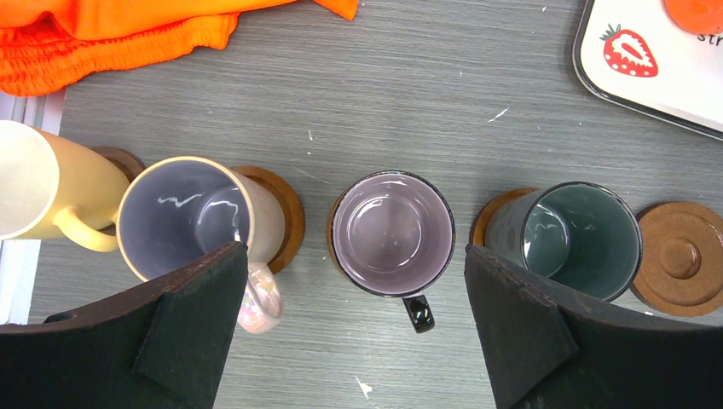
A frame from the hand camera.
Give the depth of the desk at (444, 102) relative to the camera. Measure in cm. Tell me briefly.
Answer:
Close to 36.3 cm.
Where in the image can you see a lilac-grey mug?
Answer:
(393, 233)
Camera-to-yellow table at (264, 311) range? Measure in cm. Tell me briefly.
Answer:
I don't see any yellow table in this image.
